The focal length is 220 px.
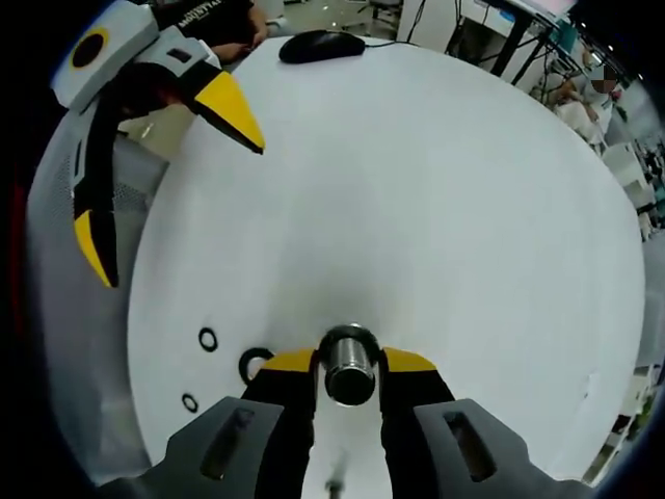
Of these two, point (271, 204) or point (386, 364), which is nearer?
point (386, 364)

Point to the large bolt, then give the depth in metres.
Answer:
(349, 363), 0.079 metres

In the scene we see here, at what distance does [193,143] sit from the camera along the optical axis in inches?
6.90

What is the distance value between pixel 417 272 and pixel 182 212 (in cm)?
20.1

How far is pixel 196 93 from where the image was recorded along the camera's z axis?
67 mm

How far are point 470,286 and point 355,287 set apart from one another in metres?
0.086

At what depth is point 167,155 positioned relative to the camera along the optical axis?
0.175 meters

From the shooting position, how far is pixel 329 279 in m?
0.145

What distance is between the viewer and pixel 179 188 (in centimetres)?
16.5

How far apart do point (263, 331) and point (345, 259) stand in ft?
0.248

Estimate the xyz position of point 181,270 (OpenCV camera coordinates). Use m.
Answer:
(-0.131, 0.013, 0.149)

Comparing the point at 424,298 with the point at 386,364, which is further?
the point at 424,298

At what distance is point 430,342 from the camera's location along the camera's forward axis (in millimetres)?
135

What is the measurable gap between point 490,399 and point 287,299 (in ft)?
0.616

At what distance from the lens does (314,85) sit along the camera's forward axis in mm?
185

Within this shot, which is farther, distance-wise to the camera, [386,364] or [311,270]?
[311,270]

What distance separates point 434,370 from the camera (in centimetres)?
7.6

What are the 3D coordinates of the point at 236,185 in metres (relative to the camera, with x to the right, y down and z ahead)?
(-0.085, -0.057, 0.162)
